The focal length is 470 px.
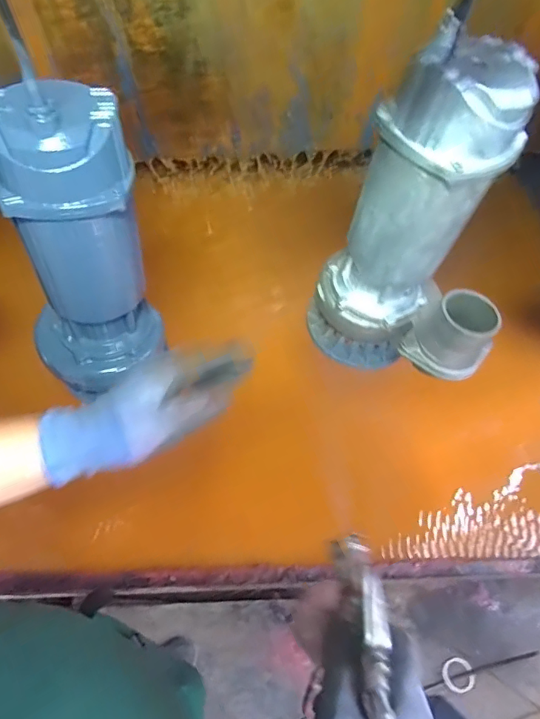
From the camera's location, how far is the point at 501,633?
139.1 centimetres

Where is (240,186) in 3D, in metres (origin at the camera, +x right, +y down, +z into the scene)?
(-0.099, -0.579, 1.596)

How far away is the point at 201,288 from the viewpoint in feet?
4.754

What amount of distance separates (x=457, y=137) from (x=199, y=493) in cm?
108.3

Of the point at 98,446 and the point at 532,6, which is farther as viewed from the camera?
the point at 532,6

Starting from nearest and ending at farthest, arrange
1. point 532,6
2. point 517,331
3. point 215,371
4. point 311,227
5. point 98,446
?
1. point 98,446
2. point 215,371
3. point 532,6
4. point 517,331
5. point 311,227

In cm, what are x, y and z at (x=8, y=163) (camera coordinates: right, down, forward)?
(-23.0, -17.1, 41.7)

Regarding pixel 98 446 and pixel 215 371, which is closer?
pixel 98 446

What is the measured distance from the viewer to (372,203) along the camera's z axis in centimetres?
53.6

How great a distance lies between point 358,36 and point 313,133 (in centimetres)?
26.0

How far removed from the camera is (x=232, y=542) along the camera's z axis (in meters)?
1.203

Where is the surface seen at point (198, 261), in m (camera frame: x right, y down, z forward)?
(-0.224, -0.307, 1.492)

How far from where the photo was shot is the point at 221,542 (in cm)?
120.9

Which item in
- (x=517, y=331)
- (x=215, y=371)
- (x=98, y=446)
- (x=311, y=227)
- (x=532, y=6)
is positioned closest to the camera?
(x=98, y=446)

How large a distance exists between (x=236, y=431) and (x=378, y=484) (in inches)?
16.36

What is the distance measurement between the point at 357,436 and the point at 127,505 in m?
0.649

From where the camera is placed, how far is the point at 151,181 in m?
1.588

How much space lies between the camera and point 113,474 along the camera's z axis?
4.173ft

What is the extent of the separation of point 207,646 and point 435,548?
27.12 inches

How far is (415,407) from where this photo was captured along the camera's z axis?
1.273m

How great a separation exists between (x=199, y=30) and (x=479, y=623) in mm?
1737

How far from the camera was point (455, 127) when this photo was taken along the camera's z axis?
1.393ft
